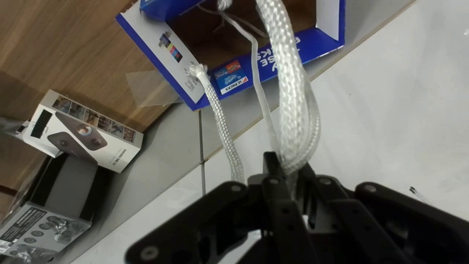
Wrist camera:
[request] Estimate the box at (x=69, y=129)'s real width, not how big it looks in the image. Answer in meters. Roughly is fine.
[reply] About 0.12 m
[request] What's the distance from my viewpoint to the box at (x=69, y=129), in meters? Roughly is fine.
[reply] About 0.61 m
